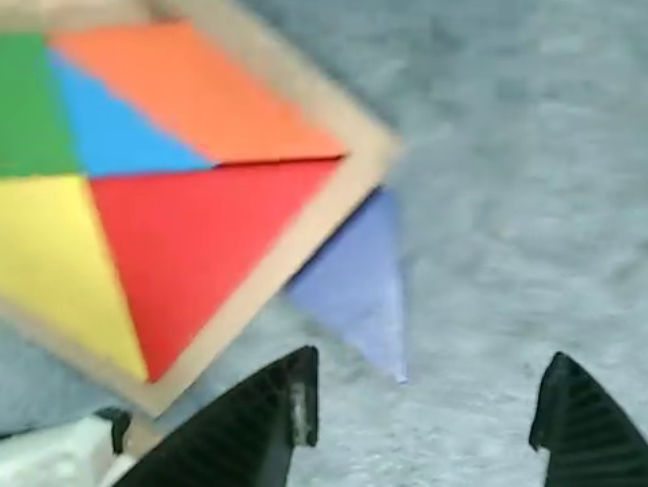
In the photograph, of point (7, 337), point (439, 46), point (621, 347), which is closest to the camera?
point (439, 46)

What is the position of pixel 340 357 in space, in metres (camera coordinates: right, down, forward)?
(0.005, 0.036, 0.193)

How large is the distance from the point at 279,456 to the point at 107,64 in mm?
103

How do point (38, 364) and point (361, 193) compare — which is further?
point (38, 364)

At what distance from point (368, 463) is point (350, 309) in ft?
0.23

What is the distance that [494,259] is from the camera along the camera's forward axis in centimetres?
17.3

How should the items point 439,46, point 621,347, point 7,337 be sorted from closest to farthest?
point 439,46
point 621,347
point 7,337

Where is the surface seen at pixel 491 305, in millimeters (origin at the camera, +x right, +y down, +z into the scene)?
(50, 19, 179)

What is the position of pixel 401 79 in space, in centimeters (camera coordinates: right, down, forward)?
(2.0, -4.1, 15.4)

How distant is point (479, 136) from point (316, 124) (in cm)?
4.3

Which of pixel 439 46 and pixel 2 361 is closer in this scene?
pixel 439 46

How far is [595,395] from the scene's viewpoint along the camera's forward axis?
10.3 cm

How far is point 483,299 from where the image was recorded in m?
0.18

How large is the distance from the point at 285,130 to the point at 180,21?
35 mm

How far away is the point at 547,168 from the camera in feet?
0.52

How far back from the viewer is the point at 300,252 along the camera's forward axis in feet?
0.55

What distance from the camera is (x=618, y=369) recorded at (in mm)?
184

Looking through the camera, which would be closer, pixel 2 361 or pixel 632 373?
pixel 632 373

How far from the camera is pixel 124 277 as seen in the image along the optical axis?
0.18 m

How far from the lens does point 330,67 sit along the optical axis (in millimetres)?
155

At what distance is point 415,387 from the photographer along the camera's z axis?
0.20 metres

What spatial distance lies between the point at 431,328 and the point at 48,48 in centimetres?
12.7

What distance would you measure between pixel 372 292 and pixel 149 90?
7.8 cm
